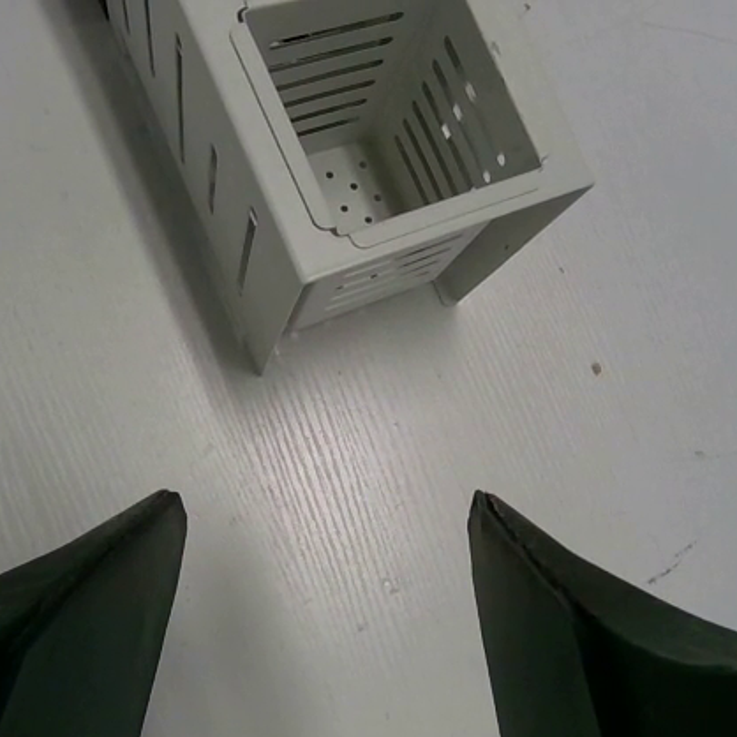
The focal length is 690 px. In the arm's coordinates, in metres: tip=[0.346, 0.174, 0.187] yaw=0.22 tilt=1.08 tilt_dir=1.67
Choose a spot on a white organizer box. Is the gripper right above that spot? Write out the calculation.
White organizer box: pixel (372, 150)
Where the gripper would land: (254, 533)
Gap right in the picture: about 0.046 m
Gap up in the picture: about 0.177 m
Picture right, in the arm's axes = (cos(yaw), sin(yaw)) = (cos(0.22), sin(0.22)) = (0.976, 0.218)
Picture up, in the arm's axes = (-sin(yaw), cos(yaw)) = (-0.218, 0.976)
Move = gap right * picture right + gap up * picture up = 0.046 * (0.976, 0.218) + 0.177 * (-0.218, 0.976) = (0.006, 0.183) m
Target = tip + move = (0.346, 0.174) + (0.006, 0.183) = (0.352, 0.357) m
Length of the move = sqrt(0.006^2 + 0.183^2) = 0.183 m
Lined up (within 0.02 m)? 0.183 >= 0.02, so no
